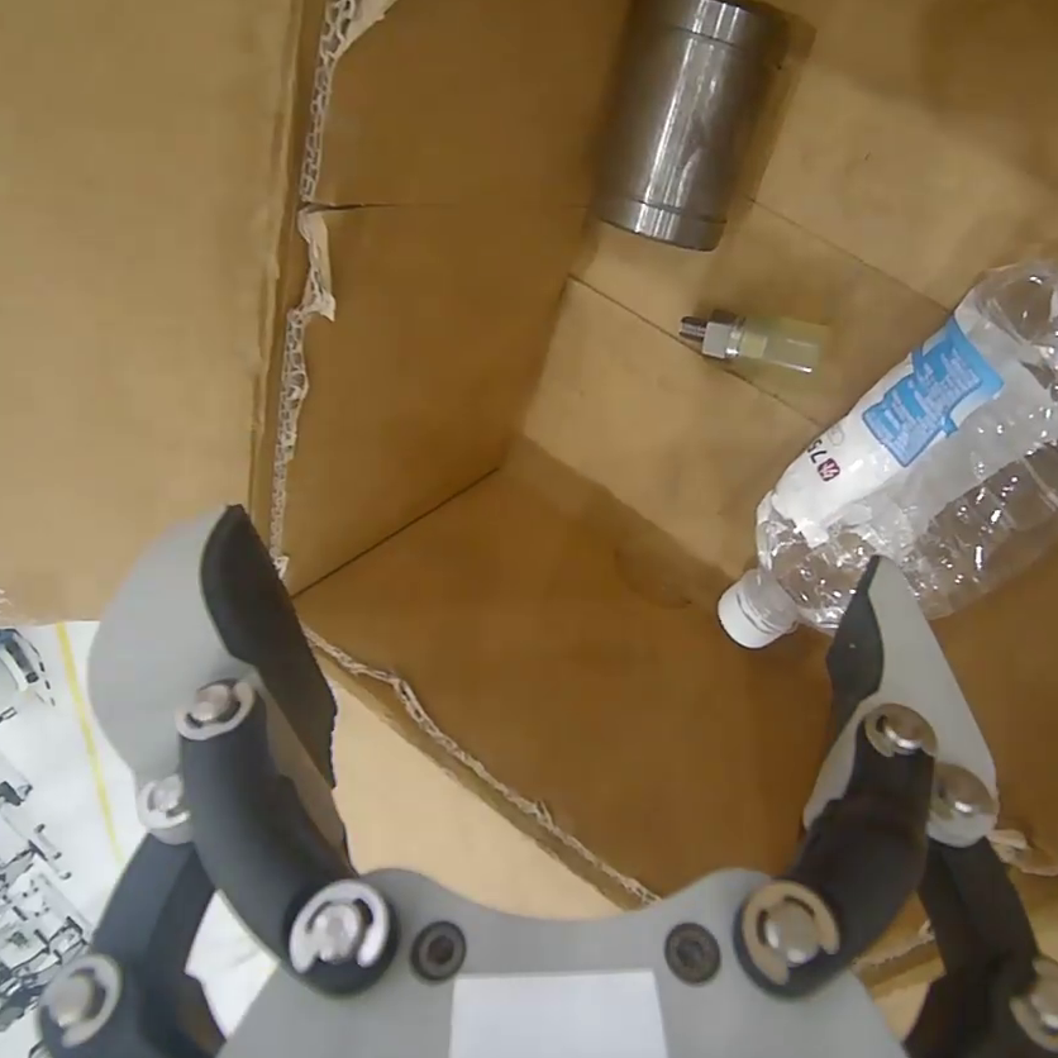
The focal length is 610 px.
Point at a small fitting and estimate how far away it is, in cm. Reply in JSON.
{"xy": [754, 338], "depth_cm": 24.3}
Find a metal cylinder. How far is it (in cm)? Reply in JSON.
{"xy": [685, 117], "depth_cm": 19.2}
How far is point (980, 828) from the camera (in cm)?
8.0
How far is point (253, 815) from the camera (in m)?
0.069
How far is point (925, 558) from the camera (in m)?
0.221
